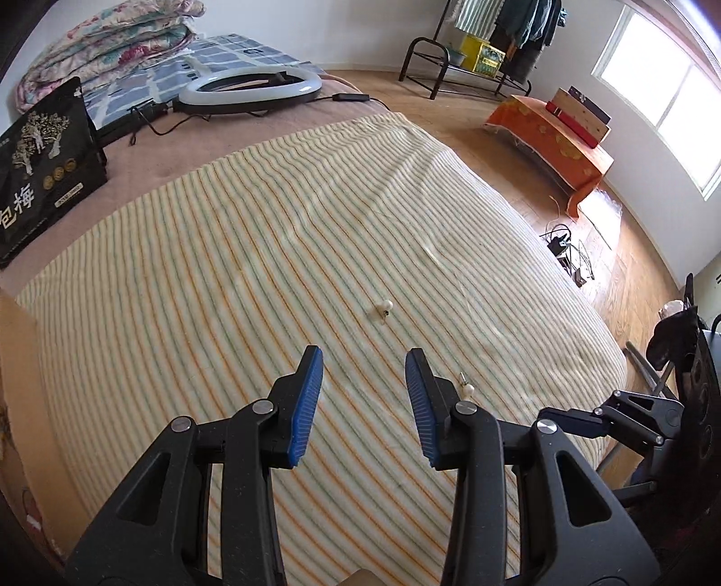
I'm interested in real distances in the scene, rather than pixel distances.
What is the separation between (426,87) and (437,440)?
192.6cm

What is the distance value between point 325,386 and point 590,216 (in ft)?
5.82

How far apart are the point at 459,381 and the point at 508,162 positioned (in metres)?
1.38

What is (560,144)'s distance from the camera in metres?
1.03

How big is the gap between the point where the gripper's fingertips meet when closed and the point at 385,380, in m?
0.06

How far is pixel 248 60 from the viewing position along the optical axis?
54.9 cm

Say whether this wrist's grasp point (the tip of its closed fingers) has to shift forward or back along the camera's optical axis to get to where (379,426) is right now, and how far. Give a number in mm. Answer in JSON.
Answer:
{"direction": "forward", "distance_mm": 31}

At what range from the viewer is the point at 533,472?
2.05 inches

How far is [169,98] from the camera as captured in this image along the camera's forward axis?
14.20 inches

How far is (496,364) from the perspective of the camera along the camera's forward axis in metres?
0.20

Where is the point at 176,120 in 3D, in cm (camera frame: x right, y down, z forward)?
(-28.2, -25.1, 29.8)

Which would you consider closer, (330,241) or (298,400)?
(298,400)

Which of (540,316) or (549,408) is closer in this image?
(549,408)

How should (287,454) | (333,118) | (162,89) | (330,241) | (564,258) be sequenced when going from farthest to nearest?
(564,258) → (162,89) → (333,118) → (330,241) → (287,454)

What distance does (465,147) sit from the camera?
112.2 centimetres

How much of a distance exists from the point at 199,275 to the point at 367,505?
0.20 m

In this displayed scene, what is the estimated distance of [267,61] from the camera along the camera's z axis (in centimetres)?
54.8

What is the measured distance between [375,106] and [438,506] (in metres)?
0.54

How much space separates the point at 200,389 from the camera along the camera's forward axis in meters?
0.15

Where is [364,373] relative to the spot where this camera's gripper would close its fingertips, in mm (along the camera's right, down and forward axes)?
(2, 24, 48)

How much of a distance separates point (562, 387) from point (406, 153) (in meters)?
0.32

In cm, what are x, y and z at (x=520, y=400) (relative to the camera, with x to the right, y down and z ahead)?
(13.3, 9.7, 18.9)

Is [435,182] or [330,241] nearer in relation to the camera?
[330,241]

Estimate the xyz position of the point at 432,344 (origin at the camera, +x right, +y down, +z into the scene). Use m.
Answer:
(0.053, 0.045, 0.200)

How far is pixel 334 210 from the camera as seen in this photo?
24.6 cm

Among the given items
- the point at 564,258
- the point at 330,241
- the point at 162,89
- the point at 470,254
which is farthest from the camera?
the point at 564,258

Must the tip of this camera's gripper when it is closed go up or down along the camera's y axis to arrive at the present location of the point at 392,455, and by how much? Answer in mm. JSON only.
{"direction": "down", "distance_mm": 74}
